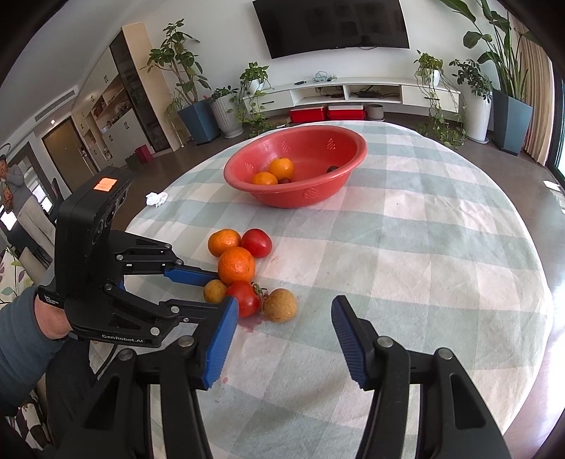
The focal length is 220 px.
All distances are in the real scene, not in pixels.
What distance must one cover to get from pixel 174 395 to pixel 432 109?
206.2cm

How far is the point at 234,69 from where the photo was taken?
1.76 metres

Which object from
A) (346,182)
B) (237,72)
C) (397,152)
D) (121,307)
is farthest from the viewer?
(237,72)

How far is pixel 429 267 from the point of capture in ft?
0.56

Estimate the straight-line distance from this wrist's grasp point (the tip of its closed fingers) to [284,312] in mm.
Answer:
36

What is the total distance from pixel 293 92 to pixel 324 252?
6.666 feet

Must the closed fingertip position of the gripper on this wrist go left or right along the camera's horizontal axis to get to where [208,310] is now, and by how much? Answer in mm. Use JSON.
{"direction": "left", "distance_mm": 65}

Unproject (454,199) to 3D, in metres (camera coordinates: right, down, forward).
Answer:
(0.227, -0.061, 0.216)

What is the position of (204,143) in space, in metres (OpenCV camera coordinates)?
(-0.985, -1.282, 2.377)

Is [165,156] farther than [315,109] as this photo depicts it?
Yes

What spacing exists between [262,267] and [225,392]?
0.420 ft

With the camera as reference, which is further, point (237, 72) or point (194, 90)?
point (194, 90)

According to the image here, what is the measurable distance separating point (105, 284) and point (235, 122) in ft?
7.86

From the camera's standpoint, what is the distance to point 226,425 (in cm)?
11.9

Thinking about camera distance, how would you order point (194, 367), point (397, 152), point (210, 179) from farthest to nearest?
point (210, 179), point (397, 152), point (194, 367)

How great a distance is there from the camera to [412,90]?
45.82 inches

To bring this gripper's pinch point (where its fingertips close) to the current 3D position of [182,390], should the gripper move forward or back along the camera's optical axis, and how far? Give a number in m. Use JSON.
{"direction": "back", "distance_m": 0.078}

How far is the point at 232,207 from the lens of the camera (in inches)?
12.23

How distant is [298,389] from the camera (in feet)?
0.44

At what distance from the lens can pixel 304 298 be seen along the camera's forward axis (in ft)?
0.61

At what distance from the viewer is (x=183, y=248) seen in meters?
0.28

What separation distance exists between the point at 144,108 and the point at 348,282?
3589 mm

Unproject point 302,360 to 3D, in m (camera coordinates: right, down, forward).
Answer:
(0.015, 0.089, 0.150)

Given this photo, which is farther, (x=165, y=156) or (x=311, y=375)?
(x=165, y=156)

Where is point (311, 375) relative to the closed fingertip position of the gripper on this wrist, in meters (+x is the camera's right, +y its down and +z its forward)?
(0.020, 0.061, 0.010)

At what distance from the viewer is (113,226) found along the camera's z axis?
1.68 m

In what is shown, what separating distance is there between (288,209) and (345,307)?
19.2 cm
